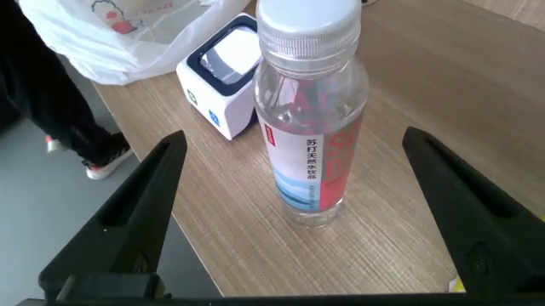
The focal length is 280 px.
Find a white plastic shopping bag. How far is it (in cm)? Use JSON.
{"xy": [125, 39], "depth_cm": 32.7}
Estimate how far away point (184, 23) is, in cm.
43.7
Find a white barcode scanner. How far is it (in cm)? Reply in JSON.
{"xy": [215, 71], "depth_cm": 28.7}
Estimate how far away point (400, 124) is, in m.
0.289
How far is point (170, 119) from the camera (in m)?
0.340
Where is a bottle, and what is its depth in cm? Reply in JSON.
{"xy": [311, 80], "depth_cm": 10.9}
